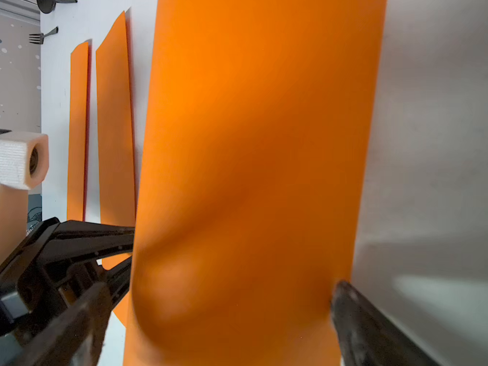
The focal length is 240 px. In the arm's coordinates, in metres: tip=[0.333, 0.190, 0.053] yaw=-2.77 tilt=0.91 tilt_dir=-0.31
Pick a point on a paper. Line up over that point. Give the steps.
Paper: at (245, 129)
Where the gripper would land: (220, 294)
Gap right in the picture ~ 0.017 m
Gap up in the picture ~ 0.059 m
Picture right, in the arm's axes = (cos(yaw), sin(yaw)) = (cos(-2.77), sin(-2.77)) = (-0.932, -0.363)
Picture up, in the arm's axes = (-sin(yaw), cos(yaw)) = (0.363, -0.932)
Move = gap right * picture right + gap up * picture up = 0.017 * (-0.932, -0.363) + 0.059 * (0.363, -0.932) = (0.006, -0.061) m
New position = tip + move = (0.333, 0.190) + (0.006, -0.061) = (0.339, 0.129) m
Length of the move = sqrt(0.006**2 + (-0.061)**2) = 0.061 m
Lined up before moving (within 0.02 m)? 0.061 >= 0.02, so no
